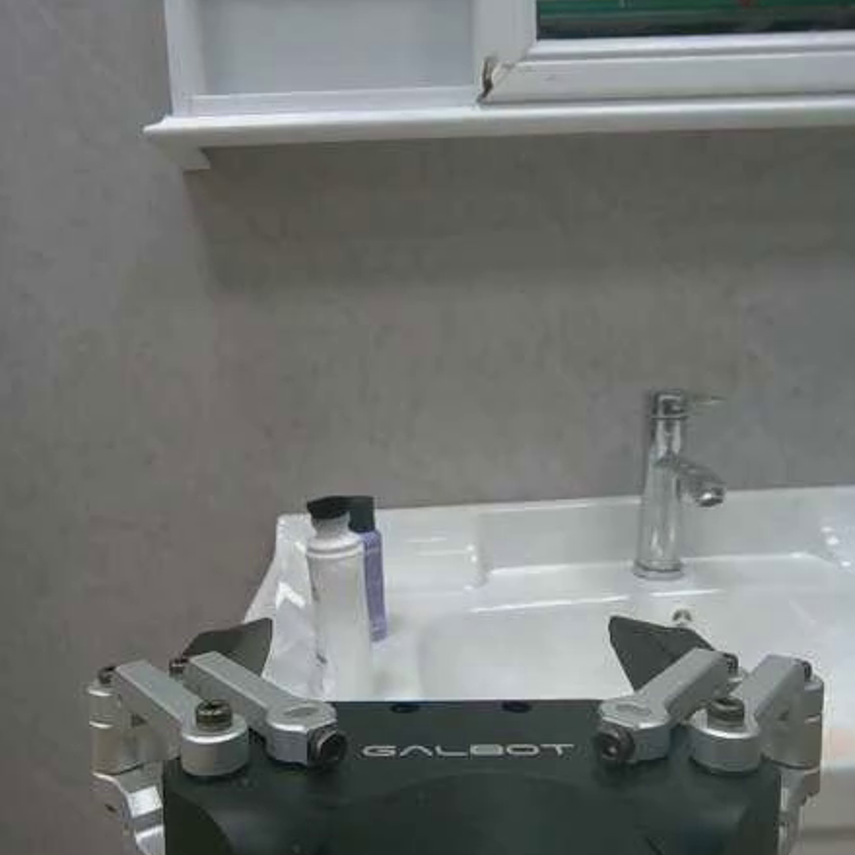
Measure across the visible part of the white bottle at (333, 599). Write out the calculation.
Actual span ≈ 3.7 cm
Edges: (313, 601), (367, 596)
Apparent span = √((367 - 313)² + (601 - 596)²) = 54 px
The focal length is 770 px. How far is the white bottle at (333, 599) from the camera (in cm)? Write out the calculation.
Distance = focal length · actual span / apparent span = 770 · 3.7 / 54 = 52.8 cm
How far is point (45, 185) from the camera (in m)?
0.771
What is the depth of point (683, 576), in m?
0.780
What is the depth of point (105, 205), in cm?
77.6
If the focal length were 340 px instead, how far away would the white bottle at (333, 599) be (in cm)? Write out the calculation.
Distance = focal length · actual span / apparent span = 340 · 3.7 / 54 = 23.3 cm
